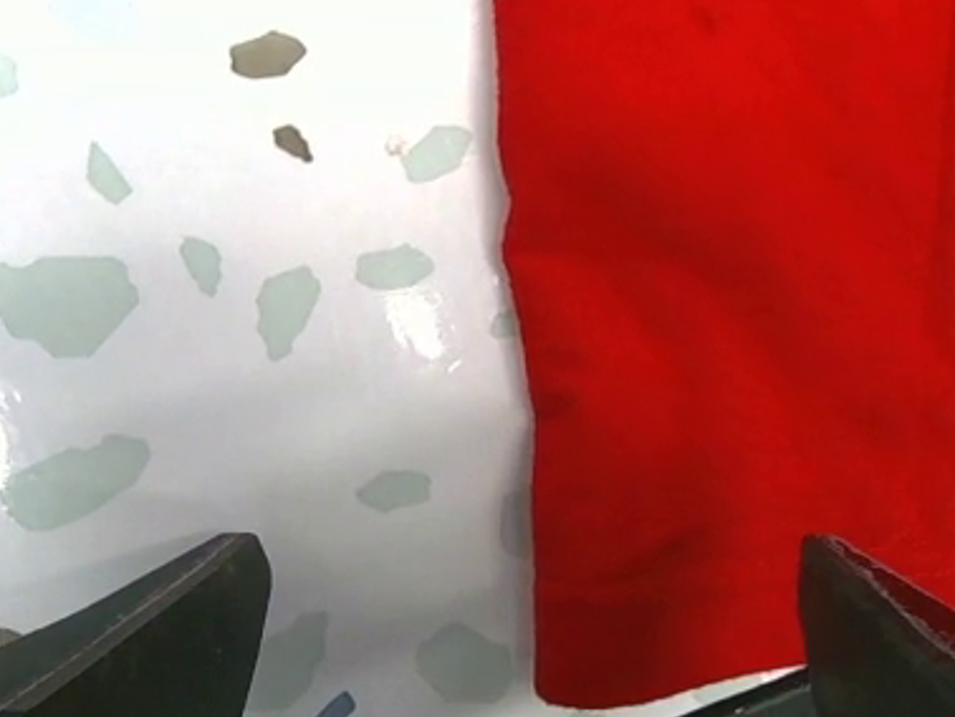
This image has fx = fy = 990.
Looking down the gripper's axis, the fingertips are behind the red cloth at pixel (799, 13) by 73 mm.
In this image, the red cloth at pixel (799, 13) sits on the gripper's right.
